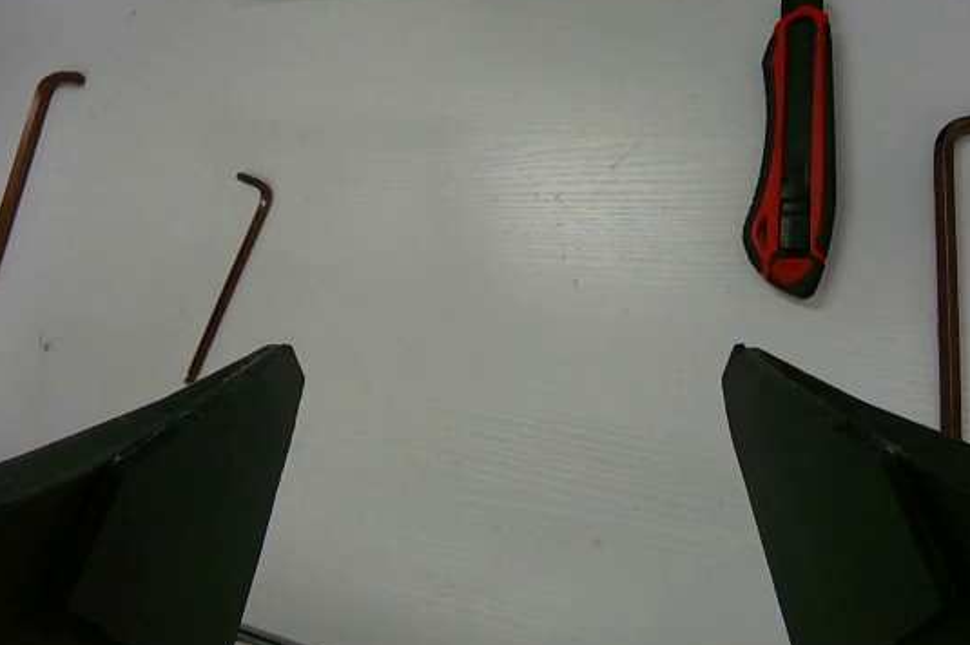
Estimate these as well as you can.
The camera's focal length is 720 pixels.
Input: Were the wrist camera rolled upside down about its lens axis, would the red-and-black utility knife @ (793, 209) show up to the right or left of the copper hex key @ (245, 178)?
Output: left
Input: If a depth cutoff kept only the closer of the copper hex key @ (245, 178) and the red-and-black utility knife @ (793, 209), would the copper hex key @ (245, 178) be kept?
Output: no
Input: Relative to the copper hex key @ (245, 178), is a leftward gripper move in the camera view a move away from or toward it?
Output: toward
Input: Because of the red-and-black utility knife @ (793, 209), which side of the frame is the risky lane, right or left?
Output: right
